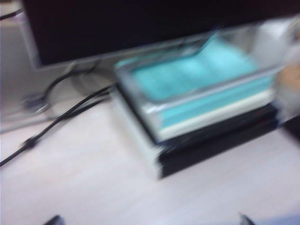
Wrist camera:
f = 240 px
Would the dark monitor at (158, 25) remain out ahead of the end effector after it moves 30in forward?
no
